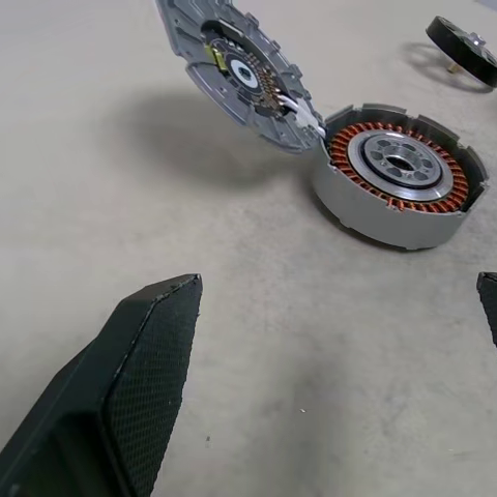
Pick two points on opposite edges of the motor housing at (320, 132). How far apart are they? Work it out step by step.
Real span ≈ 14.6 cm
Edges: (170, 43), (464, 217)
Span in the image = √((464 − 170)² + (217 − 43)²) = 342 px
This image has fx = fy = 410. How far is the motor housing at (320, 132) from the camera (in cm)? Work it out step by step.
Distance from the camera = focal length × real span ÷ span in the image = 410 × 14.6 ÷ 342 = 17.5 cm
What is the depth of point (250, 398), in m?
0.134
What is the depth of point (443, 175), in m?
0.205
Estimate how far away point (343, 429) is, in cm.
13.4
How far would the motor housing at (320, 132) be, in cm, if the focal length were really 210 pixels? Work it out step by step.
Distance from the camera = focal length × real span ÷ span in the image = 210 × 14.6 ÷ 342 = 9.0 cm
